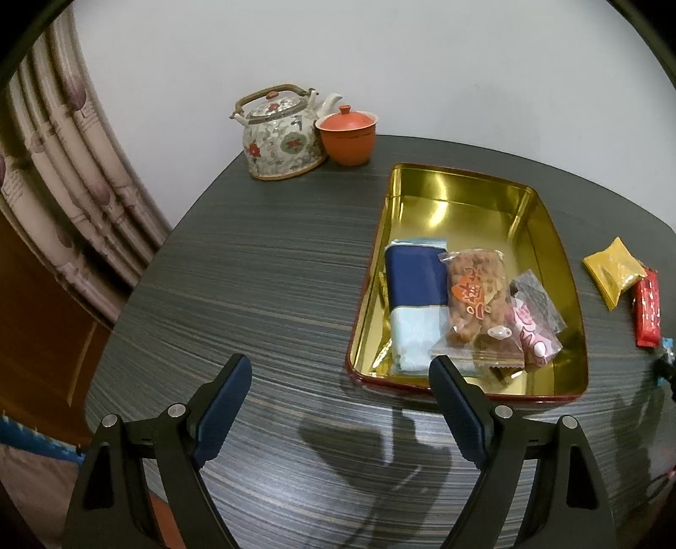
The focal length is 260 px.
> At which pixel can you see the pink packet, and how far away, in centimetres?
535,334, 13.0 centimeters
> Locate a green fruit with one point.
I can't find the green fruit in this picture.
> I want the one farther from the camera, pixel 253,411 or the patterned teapot. Use a full sentence.
Between pixel 253,411 and the patterned teapot, the object deeper in the scene is the patterned teapot.
> What's the spatial distance between pixel 269,355 and pixel 265,285? Use a full sentence.
Going straight from pixel 269,355 to pixel 265,285 covers 7.3 centimeters.
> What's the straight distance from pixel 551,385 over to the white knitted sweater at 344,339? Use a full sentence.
I can't answer that: there isn't a white knitted sweater in the photo.
> What depth would a depth sensor at the camera report for the orange lidded cup? Use a full sentence.
The distance between the lens and the orange lidded cup is 30.5 centimeters.
> What depth does the camera see pixel 363,277 at? Use a full sentence.
The distance between the lens and pixel 363,277 is 24.1 centimeters.
